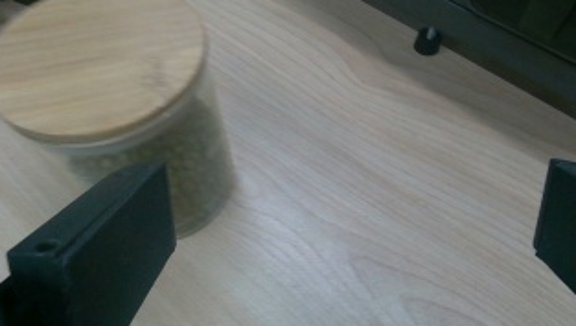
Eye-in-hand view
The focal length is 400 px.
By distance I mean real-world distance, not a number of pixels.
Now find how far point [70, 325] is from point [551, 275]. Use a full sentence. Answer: The 3D distance between point [551, 275] and point [70, 325] comes to 179 millimetres.
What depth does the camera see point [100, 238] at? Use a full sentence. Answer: The estimated depth of point [100, 238] from the camera is 68 millimetres.
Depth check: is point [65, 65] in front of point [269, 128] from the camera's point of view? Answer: Yes
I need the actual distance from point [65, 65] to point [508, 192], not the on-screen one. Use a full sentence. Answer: Measured in 3D, the distance from point [65, 65] to point [508, 192] is 187 millimetres.
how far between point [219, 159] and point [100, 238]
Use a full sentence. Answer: The distance from point [219, 159] to point [100, 238] is 92 millimetres.
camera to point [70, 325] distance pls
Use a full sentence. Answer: The camera sees point [70, 325] at a depth of 62 millimetres.
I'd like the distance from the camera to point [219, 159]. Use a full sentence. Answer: The depth of point [219, 159] is 159 millimetres.
